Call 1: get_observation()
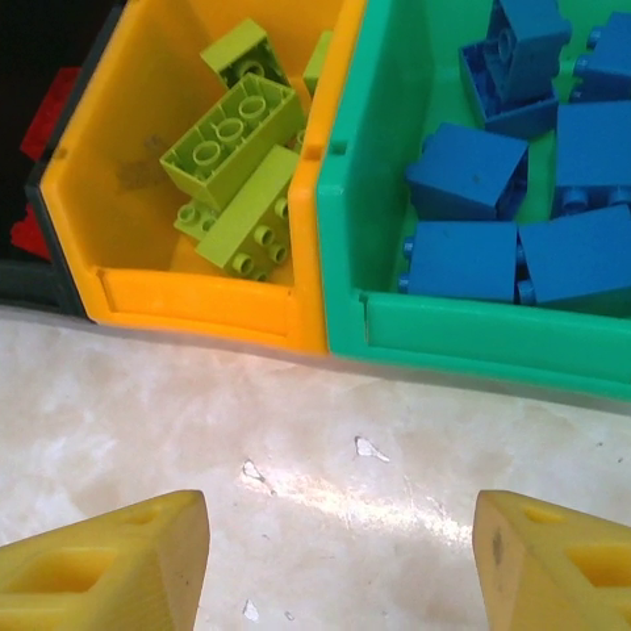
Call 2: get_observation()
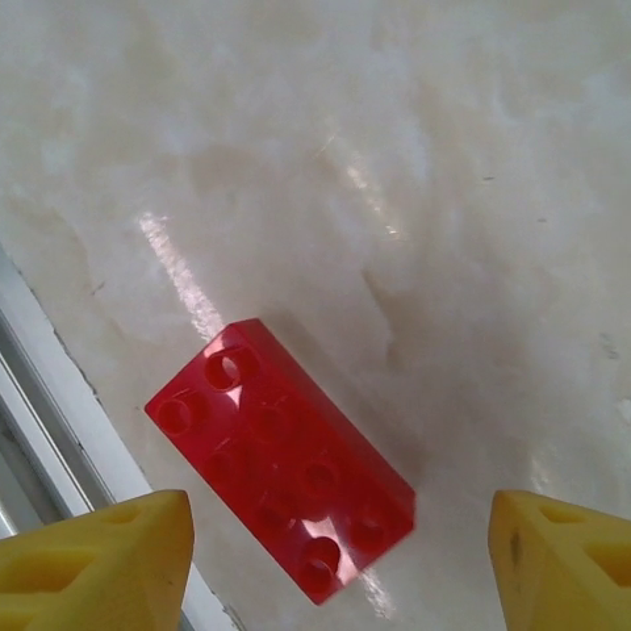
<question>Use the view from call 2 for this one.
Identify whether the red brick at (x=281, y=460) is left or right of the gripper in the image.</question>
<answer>Left.</answer>
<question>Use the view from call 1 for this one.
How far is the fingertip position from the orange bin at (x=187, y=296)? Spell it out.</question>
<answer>Fourteen centimetres.</answer>
